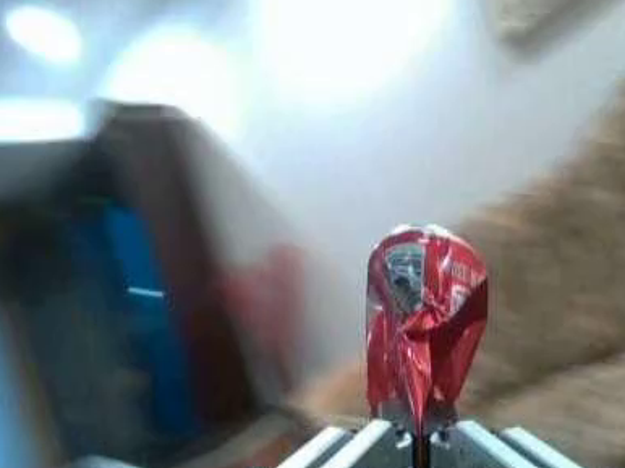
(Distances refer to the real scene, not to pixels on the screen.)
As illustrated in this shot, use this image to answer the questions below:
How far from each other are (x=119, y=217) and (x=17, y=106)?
918mm

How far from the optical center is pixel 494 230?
5.409 feet

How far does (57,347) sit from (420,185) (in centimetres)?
240.4

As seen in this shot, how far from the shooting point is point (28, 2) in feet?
8.504

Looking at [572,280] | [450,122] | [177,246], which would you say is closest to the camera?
[572,280]

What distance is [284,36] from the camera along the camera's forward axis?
8.194 feet

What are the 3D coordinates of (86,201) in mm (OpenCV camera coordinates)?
(-1203, -130, 3038)

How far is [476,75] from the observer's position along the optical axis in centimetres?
194.9

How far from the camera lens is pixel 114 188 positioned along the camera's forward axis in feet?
9.116

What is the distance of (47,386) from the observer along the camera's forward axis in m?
3.394

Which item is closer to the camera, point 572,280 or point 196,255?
point 572,280

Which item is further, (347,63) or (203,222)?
(203,222)

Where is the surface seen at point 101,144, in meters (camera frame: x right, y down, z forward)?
(-1.022, -0.328, 2.756)

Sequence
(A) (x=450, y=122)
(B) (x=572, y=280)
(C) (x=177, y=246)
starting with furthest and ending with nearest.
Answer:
(C) (x=177, y=246) > (A) (x=450, y=122) > (B) (x=572, y=280)

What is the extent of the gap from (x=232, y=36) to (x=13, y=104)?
51.96 inches

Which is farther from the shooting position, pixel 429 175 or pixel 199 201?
pixel 199 201

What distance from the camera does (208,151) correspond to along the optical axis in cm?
291.5

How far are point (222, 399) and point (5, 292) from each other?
64.43 inches

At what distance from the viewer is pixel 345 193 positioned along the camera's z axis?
2.394 m

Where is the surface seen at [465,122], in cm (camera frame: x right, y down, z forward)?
(60.1, -32.9, 199.8)

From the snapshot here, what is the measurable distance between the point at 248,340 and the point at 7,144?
1.554 m

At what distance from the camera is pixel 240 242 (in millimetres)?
2856

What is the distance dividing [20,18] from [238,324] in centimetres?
147.4
